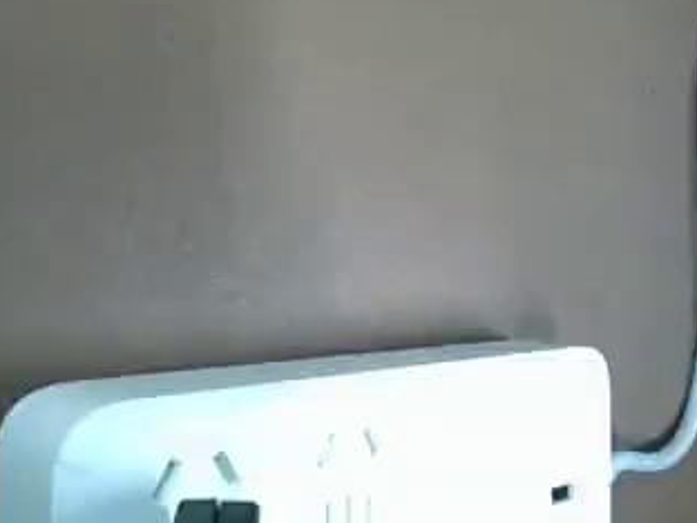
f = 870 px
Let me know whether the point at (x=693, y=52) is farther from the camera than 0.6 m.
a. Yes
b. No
b.
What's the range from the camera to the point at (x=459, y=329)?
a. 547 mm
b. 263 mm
b.
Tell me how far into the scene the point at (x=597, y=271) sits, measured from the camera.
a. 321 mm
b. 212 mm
a.
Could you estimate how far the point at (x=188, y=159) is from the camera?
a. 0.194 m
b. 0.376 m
a.
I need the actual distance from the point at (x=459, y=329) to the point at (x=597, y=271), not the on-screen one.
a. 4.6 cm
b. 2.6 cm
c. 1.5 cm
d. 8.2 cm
d.
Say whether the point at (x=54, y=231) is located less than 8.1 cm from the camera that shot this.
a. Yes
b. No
b.
